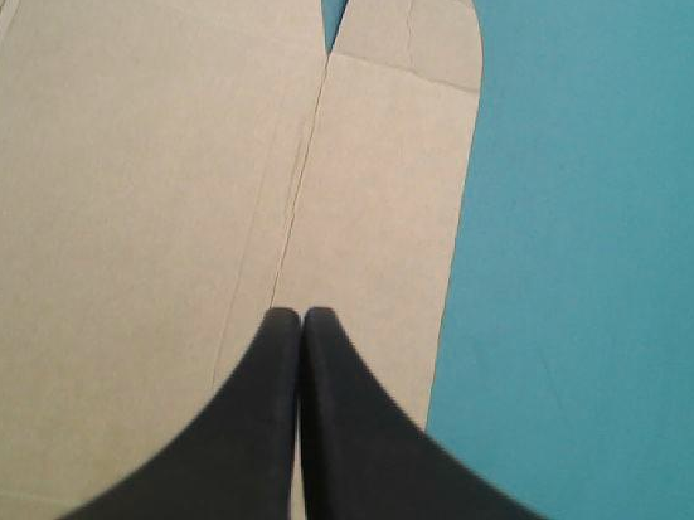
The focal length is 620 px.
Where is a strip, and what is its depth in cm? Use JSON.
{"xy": [396, 168], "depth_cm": 37.7}
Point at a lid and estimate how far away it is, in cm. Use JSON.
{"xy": [145, 168], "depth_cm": 34.9}
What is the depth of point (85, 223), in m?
0.336
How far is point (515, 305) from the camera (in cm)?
37.2
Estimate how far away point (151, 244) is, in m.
0.340
